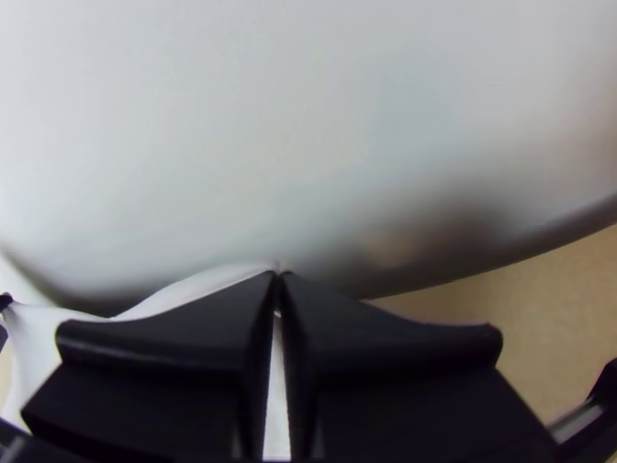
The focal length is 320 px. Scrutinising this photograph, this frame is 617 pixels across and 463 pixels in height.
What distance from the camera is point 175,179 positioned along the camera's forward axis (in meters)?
0.213

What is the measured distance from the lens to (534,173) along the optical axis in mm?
193

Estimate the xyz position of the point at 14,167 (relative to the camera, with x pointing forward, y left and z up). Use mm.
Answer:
(203, 286, 53)

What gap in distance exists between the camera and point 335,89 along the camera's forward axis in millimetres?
164

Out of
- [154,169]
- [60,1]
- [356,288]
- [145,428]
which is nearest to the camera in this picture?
[145,428]

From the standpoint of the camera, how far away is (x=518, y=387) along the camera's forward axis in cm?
14.5

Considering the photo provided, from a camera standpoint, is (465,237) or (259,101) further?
(465,237)

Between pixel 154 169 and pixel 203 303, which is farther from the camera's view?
pixel 154 169

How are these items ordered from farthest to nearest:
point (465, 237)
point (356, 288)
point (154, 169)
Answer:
point (356, 288) > point (465, 237) > point (154, 169)

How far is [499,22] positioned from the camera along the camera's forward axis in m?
0.125

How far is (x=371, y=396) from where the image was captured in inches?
1.56

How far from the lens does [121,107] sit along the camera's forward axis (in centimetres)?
17.1

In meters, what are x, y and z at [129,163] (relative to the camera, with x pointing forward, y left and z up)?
(0.203, 0.132, 0.049)

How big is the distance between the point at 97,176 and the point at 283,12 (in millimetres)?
192

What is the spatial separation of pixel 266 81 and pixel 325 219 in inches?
4.29

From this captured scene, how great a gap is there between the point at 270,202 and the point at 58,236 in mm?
257

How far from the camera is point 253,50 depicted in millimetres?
148

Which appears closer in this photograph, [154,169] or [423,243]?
[154,169]

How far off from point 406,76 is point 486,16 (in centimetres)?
6.4

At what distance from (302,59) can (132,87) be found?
0.108 metres

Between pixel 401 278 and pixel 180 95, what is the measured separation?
233 mm

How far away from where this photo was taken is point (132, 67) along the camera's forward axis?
0.151 meters

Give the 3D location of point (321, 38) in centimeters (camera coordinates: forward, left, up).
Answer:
(14.3, -0.9, 10.0)
